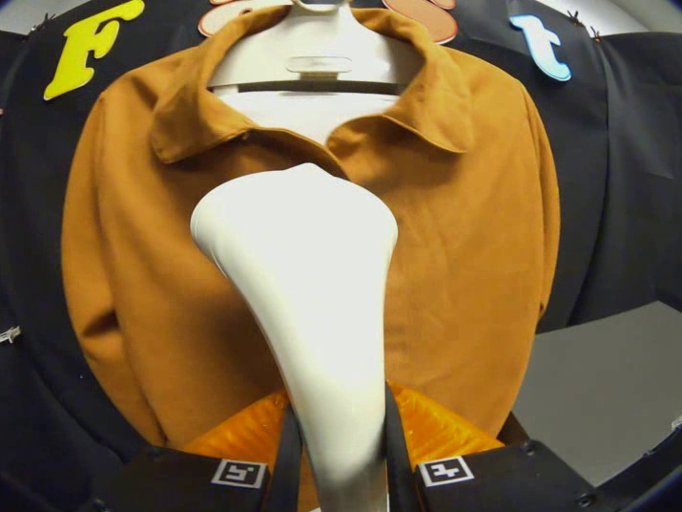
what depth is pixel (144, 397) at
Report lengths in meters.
around 0.207 m
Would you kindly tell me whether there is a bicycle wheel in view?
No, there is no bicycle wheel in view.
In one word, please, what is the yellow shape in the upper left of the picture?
Letter
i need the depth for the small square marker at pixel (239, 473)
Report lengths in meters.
around 0.061 m
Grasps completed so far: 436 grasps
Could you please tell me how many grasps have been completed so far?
So far, 436 grasps have been completed.
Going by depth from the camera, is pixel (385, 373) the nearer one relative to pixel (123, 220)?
no
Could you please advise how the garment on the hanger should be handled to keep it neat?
Hold it gently by the shoulders or the hanger so that the fabric doesn't crease or slip off.
